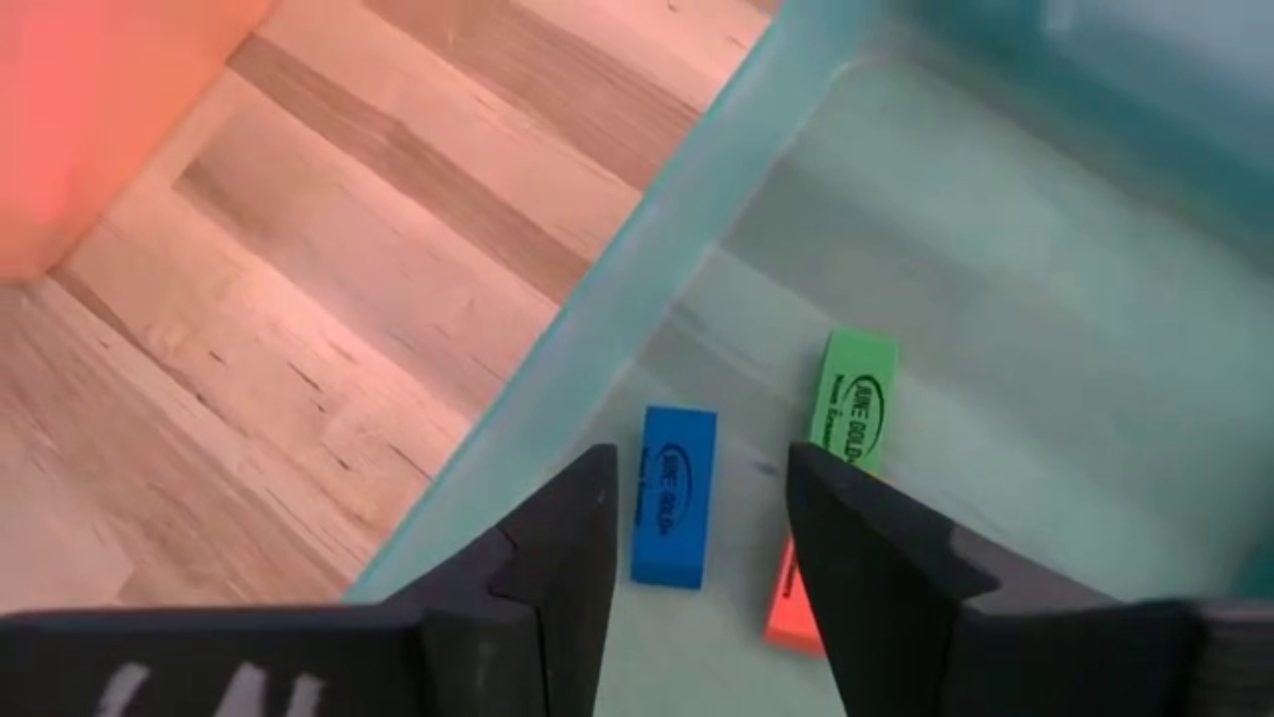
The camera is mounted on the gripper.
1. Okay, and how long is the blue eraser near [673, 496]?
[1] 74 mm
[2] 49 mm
[2]
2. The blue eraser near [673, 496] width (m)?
0.020 m
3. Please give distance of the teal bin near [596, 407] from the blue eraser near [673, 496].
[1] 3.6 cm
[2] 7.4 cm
[1]
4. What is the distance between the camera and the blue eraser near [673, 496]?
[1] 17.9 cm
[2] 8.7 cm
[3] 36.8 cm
[1]
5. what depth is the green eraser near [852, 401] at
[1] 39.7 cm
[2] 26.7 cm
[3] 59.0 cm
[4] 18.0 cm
[4]
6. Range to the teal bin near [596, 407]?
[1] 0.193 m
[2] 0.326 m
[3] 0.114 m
[1]
